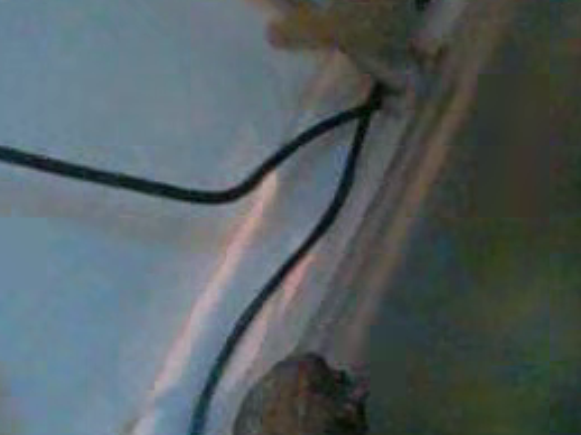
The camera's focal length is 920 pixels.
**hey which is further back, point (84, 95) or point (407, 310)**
point (84, 95)

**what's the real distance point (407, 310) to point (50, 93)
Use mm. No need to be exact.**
196

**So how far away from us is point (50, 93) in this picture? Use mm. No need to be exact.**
451

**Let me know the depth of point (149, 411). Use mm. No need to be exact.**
453

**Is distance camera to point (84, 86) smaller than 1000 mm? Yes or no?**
Yes.

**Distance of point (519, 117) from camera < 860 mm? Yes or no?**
Yes.

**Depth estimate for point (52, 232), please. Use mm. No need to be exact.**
443

